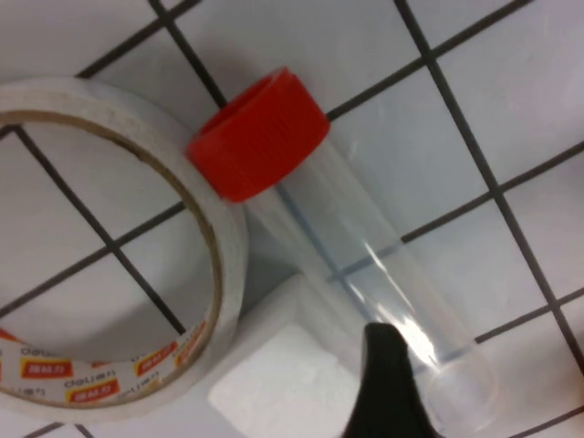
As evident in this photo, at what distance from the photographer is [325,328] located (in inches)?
5.45

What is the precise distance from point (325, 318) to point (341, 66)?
64 mm

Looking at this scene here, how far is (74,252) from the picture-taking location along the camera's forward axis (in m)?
0.148

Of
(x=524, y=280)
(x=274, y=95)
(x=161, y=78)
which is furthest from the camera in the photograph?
(x=524, y=280)

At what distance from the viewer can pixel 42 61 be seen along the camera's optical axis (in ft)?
0.423

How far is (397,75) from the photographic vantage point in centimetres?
13.6

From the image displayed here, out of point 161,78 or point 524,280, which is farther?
point 524,280

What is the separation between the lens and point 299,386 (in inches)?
5.24

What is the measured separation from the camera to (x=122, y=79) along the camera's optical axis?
0.431 ft

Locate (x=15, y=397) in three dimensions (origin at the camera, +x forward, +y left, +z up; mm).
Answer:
(144, 72, -45)

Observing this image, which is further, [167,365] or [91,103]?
[167,365]

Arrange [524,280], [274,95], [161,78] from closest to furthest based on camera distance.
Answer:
1. [274,95]
2. [161,78]
3. [524,280]

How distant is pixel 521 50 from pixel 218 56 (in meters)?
0.074

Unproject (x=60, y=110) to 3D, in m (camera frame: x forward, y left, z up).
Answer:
(0.116, 0.048, 0.024)

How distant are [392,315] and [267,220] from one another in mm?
44

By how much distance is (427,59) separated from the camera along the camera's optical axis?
13.4cm

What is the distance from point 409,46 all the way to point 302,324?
71 millimetres

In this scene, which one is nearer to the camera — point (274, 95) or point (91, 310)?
point (274, 95)

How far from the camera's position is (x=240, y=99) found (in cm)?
12.9

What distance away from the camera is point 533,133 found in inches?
5.60

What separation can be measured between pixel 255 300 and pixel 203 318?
0.015m

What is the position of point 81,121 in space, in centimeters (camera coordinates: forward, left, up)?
(11.7, 4.4, 2.1)
